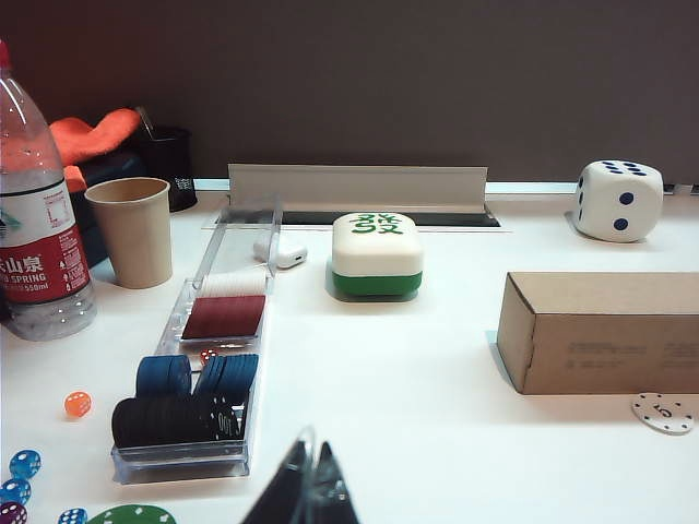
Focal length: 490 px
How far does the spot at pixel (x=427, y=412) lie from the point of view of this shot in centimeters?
34.1
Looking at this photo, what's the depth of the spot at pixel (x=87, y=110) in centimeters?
69.8
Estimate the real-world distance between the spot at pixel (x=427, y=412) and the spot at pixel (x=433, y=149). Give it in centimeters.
47.3
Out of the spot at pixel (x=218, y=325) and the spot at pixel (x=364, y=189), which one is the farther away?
spot at pixel (x=364, y=189)
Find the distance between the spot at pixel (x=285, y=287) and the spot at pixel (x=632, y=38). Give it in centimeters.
56.0
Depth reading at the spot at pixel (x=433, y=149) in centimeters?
72.5
